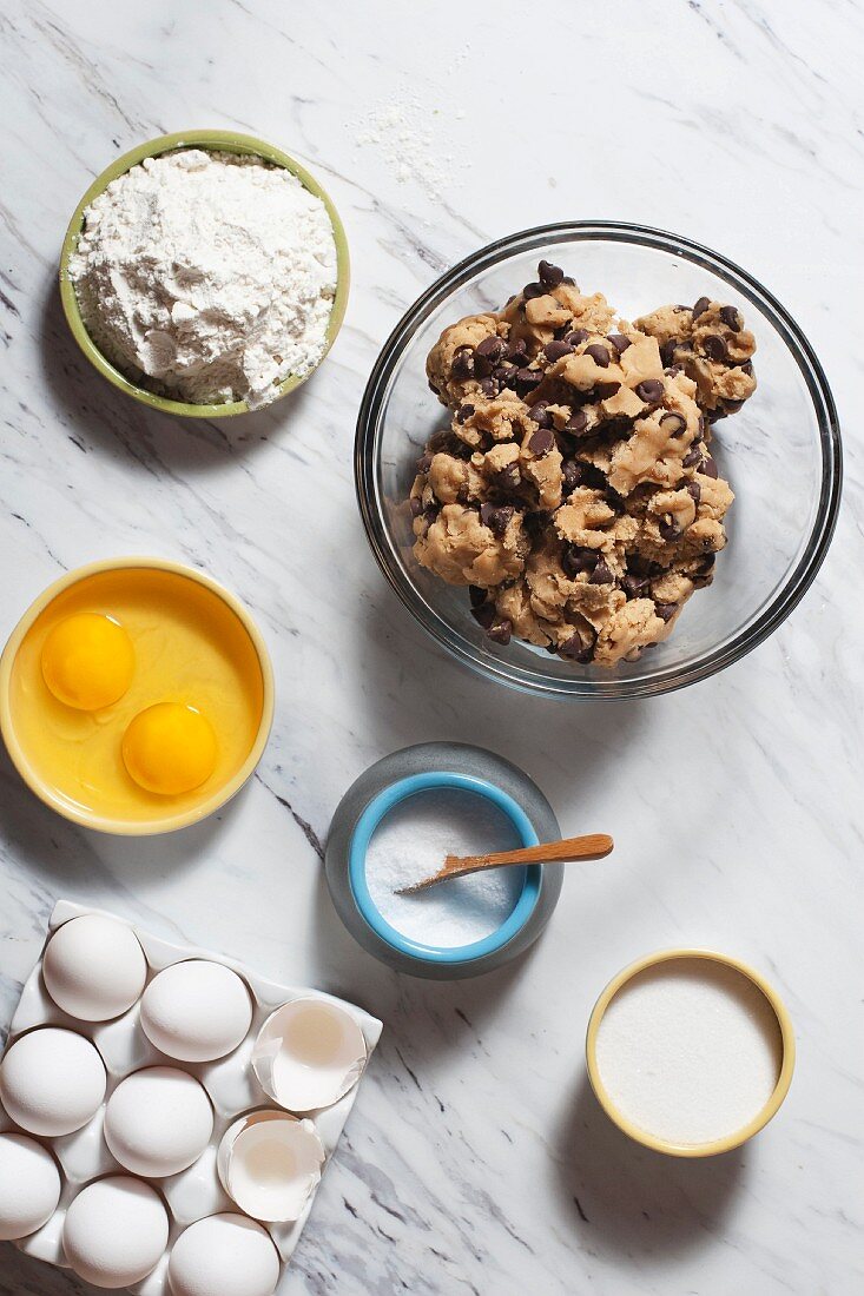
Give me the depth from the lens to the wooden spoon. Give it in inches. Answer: 27.7 inches
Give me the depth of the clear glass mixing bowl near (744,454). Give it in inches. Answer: 28.0 inches
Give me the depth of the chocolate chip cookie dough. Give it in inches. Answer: 25.1 inches
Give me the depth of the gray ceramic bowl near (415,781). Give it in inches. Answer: 28.1 inches
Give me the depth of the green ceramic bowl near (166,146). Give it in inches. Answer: 28.5 inches
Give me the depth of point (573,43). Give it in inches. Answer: 29.5 inches
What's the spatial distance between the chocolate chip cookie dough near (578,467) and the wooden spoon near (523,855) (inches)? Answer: 6.8 inches
